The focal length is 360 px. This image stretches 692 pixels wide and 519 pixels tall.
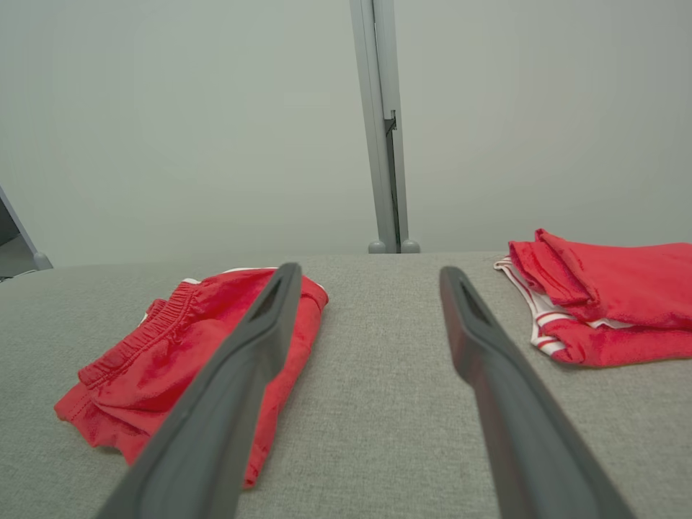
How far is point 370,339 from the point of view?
0.964ft

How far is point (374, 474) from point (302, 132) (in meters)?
0.60

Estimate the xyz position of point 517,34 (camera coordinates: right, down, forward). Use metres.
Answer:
(0.265, -0.349, 0.513)

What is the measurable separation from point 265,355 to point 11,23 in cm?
102.3

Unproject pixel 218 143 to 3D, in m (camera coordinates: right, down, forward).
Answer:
(-0.256, -0.235, 0.722)

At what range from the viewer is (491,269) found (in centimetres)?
37.2

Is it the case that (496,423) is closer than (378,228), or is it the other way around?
(496,423)

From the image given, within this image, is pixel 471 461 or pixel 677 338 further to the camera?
pixel 677 338

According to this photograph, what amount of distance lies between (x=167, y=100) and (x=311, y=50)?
312 mm

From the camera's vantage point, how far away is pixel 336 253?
30.82 inches

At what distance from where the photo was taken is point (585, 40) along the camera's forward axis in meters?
0.49

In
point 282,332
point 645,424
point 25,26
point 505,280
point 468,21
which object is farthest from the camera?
point 25,26

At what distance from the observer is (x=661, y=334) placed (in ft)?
0.78

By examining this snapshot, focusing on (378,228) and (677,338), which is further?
(378,228)

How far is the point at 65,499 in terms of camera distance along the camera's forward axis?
21.7cm

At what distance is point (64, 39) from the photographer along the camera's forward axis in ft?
2.26

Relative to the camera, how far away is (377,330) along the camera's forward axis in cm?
30.3

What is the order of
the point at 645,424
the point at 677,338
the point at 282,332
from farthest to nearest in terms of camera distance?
the point at 677,338
the point at 645,424
the point at 282,332

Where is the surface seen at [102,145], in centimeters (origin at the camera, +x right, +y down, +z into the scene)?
(-52.9, -24.8, 78.9)

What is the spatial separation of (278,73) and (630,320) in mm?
633

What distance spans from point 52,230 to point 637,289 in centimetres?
122.9

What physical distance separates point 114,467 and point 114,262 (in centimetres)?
87.4

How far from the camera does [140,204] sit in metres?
0.84
